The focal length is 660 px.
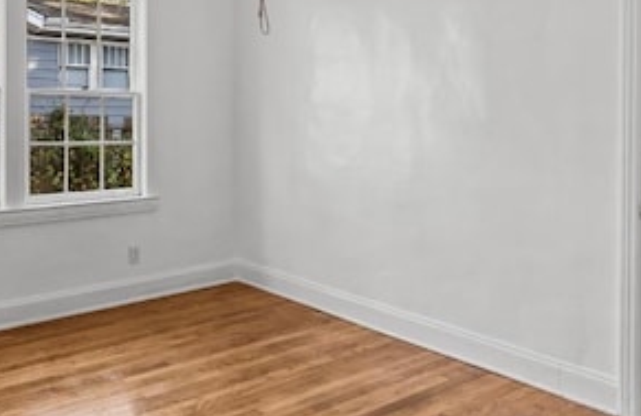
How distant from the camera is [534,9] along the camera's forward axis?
137 inches

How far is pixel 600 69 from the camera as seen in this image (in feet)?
10.8

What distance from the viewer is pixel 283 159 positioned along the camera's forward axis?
488cm

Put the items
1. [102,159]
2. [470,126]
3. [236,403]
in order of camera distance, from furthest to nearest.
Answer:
1. [102,159]
2. [470,126]
3. [236,403]

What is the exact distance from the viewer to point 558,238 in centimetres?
353

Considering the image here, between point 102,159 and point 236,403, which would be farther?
point 102,159

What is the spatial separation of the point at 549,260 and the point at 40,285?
295 centimetres

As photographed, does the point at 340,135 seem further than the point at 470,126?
Yes

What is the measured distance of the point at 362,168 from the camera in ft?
14.3

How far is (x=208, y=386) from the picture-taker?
3.34 meters

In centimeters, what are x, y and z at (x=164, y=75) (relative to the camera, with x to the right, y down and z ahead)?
(-115, -97, 465)

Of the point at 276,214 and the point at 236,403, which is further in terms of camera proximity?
the point at 276,214

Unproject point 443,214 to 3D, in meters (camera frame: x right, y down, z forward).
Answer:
(0.67, 0.02, 3.98)

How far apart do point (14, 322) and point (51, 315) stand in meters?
0.25

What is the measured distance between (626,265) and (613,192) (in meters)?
0.33

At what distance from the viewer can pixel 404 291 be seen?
420 cm

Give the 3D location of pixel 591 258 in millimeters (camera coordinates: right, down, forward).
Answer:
(1225, 214, 3424)

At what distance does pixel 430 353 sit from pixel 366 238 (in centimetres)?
79

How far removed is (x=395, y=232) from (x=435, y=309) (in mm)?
501

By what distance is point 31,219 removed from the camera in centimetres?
397

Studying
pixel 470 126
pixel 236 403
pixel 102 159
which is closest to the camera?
pixel 236 403

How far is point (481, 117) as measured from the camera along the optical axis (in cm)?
374

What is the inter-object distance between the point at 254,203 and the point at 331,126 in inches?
38.9
